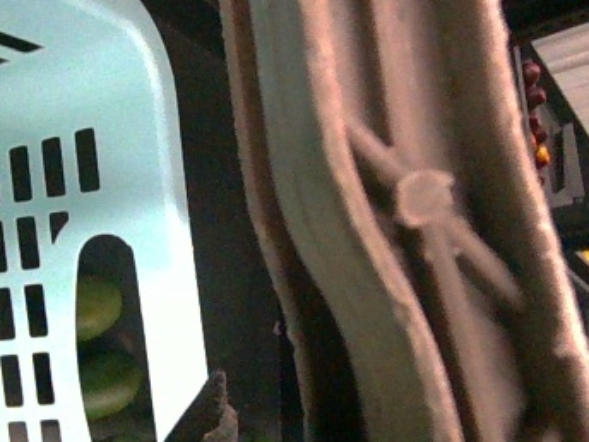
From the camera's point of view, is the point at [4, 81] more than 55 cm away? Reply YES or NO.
NO.
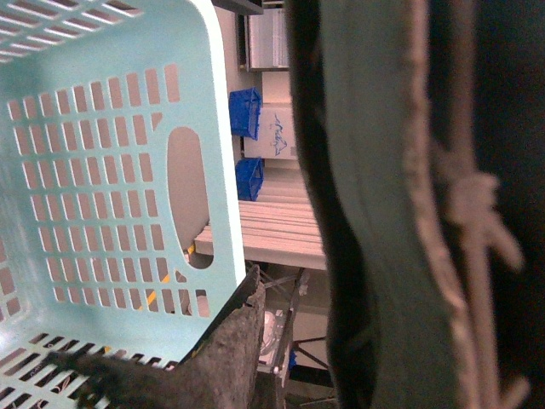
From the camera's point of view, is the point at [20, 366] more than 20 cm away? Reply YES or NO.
YES.
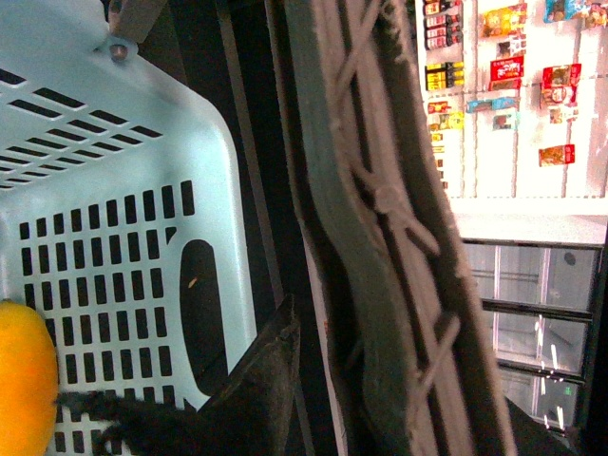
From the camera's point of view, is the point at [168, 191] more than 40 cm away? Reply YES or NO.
NO.
